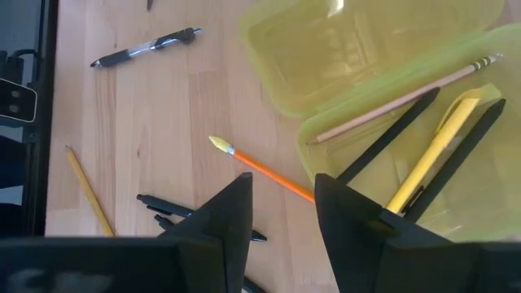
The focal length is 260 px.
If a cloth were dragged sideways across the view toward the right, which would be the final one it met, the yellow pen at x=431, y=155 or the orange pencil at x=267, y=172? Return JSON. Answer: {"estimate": "the yellow pen"}
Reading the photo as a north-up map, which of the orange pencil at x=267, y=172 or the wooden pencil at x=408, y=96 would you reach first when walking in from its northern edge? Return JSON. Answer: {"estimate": "the wooden pencil"}
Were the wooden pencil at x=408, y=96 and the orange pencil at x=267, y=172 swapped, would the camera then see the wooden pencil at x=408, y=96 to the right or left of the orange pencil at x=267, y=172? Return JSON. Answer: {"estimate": "left"}
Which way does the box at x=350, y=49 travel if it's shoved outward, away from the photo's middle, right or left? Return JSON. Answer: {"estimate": "right"}
